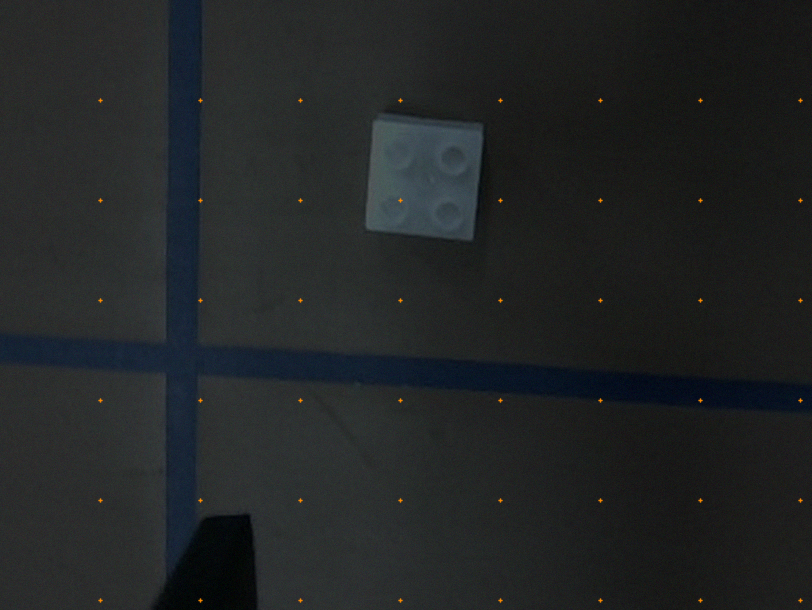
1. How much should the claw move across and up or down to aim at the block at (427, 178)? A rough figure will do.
Left 3 cm, up 4 cm
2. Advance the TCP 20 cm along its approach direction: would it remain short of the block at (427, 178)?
No
